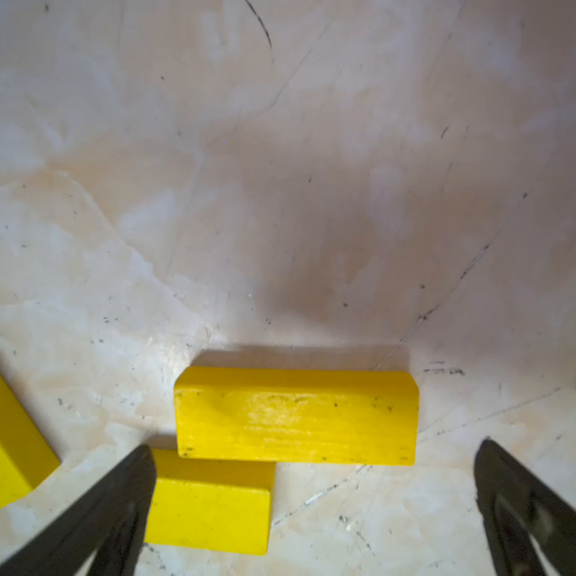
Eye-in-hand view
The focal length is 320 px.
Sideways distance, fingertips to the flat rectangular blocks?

left 4 mm

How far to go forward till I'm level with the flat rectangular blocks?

approx. 25 mm

